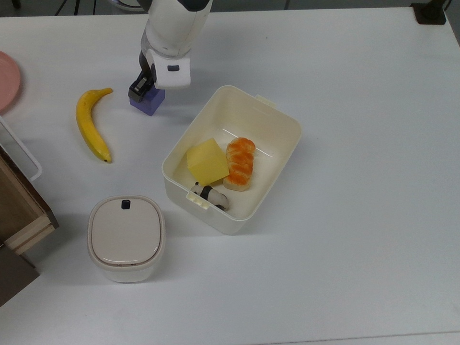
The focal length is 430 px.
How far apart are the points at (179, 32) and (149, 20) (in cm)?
8.0
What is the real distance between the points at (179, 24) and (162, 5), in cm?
3.8
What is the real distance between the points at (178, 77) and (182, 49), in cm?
5.0
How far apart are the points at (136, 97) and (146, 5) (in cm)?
21.0
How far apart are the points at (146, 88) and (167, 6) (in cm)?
26.2
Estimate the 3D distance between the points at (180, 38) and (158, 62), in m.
0.071
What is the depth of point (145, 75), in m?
0.832
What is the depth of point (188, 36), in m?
0.682
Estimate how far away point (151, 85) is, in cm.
87.1
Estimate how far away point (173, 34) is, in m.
0.674
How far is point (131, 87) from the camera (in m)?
0.840
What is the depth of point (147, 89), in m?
0.882
